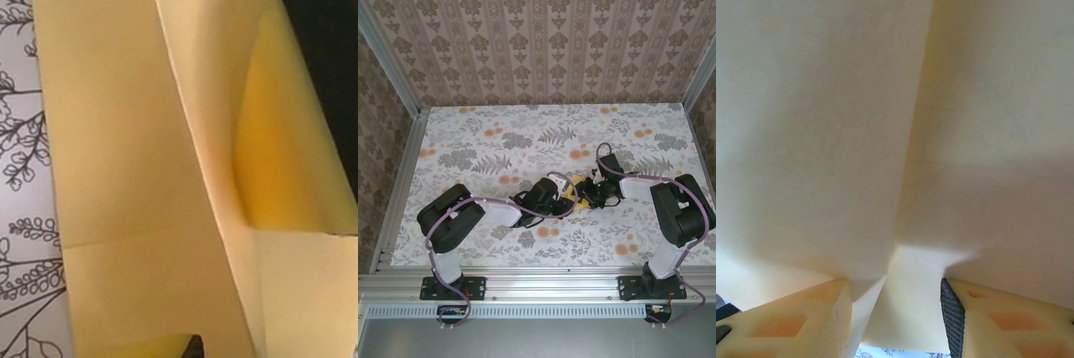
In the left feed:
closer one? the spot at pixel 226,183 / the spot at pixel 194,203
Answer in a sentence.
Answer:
Of the two, the spot at pixel 226,183 and the spot at pixel 194,203, the one nearest the camera is the spot at pixel 226,183.
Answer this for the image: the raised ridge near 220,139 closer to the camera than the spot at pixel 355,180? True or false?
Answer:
false
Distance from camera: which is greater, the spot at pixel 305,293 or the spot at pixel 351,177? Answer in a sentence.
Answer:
Looking at the spot at pixel 305,293 and the spot at pixel 351,177, the one further back is the spot at pixel 305,293.
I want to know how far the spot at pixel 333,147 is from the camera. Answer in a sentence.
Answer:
The spot at pixel 333,147 lies at roughly 6.9 cm from the camera.
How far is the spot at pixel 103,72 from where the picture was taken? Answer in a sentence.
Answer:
The scene depth at the spot at pixel 103,72 is 12.8 cm.
